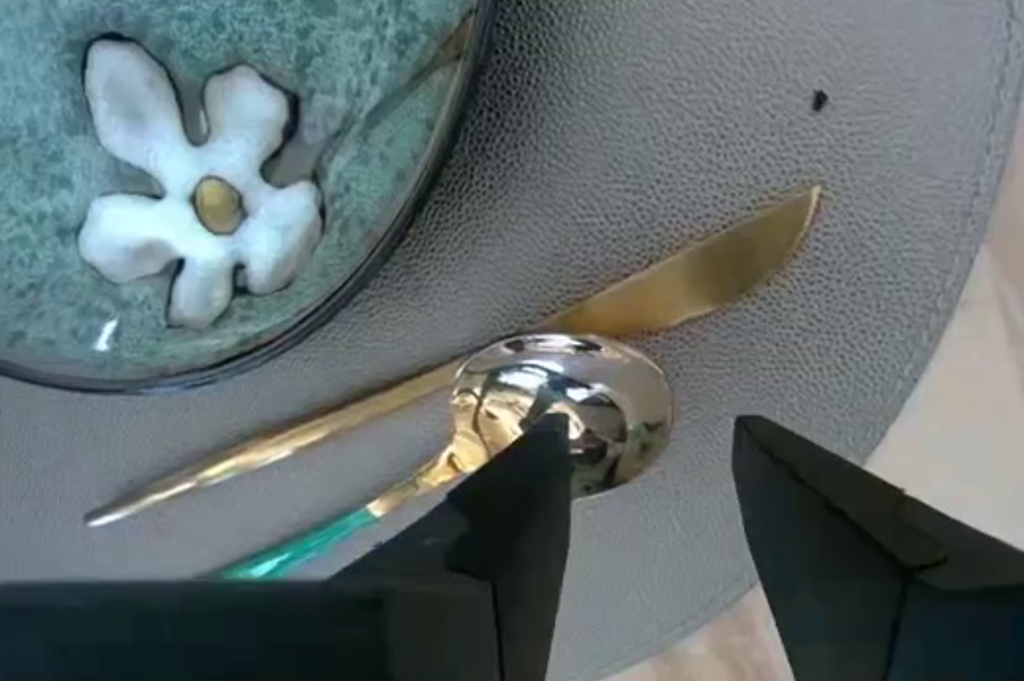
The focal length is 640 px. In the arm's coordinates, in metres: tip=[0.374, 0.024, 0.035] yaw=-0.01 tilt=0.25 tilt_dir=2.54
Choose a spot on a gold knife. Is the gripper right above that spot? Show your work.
Gold knife: pixel (702, 278)
Going straight down, the gripper lands at: (682, 377)
Error right in the picture ≈ 0.004 m
Error up in the picture ≈ 0.023 m
Picture right, in the arm's axes = (cos(yaw), sin(yaw)) = (cos(-0.01), sin(-0.01)) = (1.000, -0.010)
Picture up, in the arm's axes = (-sin(yaw), cos(yaw)) = (0.010, 1.000)
Move = error right * picture right + error up * picture up = 0.004 * (1.000, -0.010) + 0.023 * (0.010, 1.000) = (0.004, 0.023) m
Goal = tip + move = (0.374, 0.024) + (0.004, 0.023) = (0.378, 0.047) m
Distance to move = sqrt(0.004^2 + 0.023^2) = 0.023 m
Lined up (within 0.02 m)? 0.023 >= 0.02, so no
